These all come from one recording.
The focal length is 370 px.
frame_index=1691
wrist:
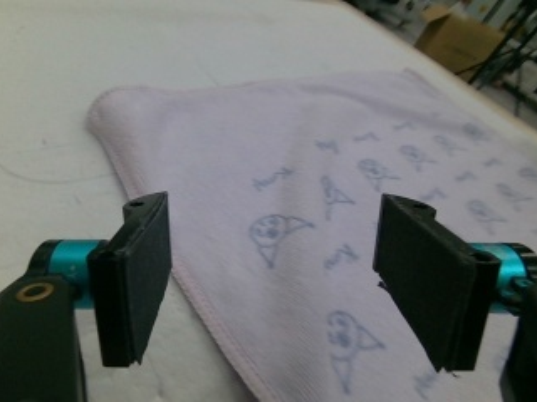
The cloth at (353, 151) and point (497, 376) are 15 cm apart.
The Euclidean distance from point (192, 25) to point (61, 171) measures 21 cm.
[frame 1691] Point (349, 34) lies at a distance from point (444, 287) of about 43 cm.
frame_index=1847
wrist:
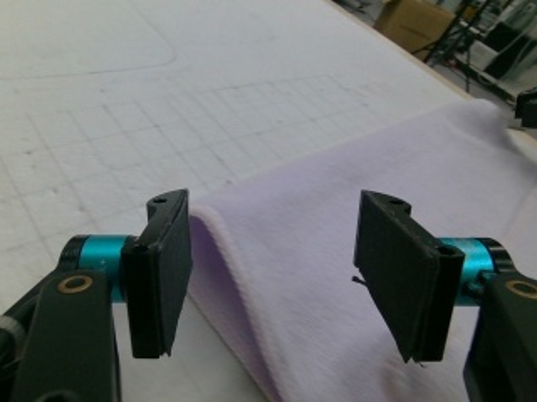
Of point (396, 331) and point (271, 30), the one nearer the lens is point (396, 331).
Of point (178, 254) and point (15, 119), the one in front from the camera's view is point (178, 254).
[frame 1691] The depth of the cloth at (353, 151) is 26 cm.
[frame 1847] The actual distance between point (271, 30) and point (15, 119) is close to 27 cm.
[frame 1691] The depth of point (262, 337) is 14 cm.
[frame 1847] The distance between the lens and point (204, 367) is 12 cm.
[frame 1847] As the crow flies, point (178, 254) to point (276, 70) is 25 cm.
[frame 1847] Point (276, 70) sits 31 cm from the camera.
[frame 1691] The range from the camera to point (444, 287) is 8 cm.
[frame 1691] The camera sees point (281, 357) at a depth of 14 cm.
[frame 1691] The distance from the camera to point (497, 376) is 17 cm.
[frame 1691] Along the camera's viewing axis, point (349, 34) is 44 cm out.
